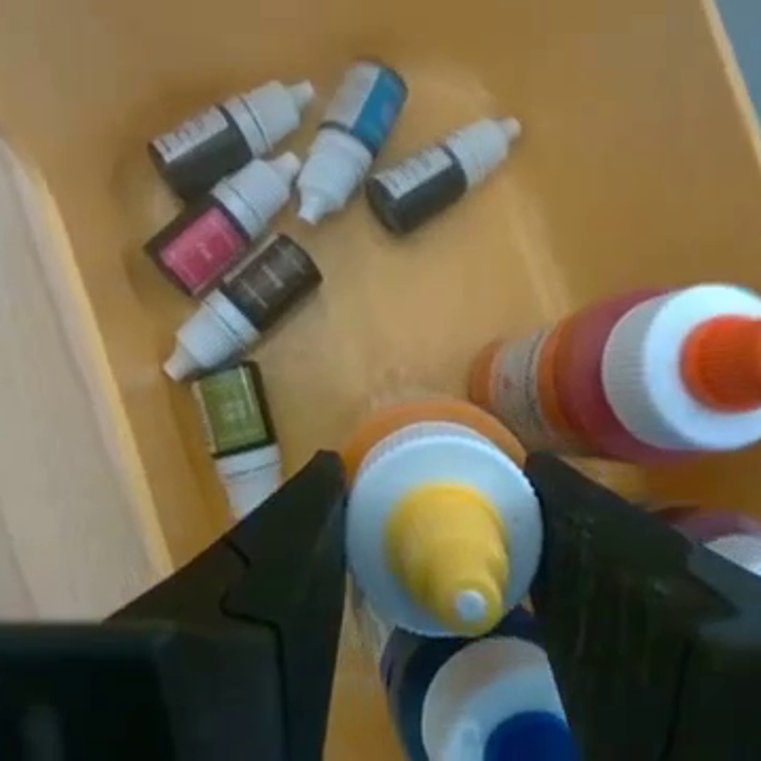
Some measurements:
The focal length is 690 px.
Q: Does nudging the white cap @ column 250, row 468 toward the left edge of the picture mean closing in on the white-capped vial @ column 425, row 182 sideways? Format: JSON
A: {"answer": "no"}
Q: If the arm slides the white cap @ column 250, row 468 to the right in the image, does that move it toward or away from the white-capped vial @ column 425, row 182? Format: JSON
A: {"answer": "toward"}
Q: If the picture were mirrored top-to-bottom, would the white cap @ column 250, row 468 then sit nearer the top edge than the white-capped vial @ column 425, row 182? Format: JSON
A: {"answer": "yes"}
